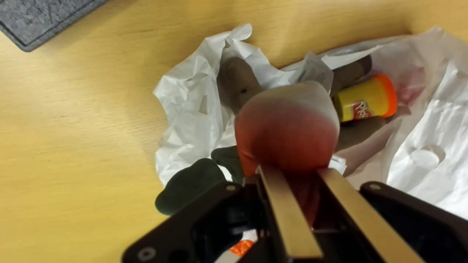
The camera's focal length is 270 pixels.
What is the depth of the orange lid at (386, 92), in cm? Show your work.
True size ≈ 5.1 cm
Edges: (383, 74), (390, 115)
Size in the image = √((390 - 383)² + (115 - 74)²) = 42 px
Depth = focal length · true size / size in the image = 270 · 5.1 / 42 = 32.8 cm
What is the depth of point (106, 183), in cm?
44.4
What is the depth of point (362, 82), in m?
0.324
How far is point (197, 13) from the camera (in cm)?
29.1
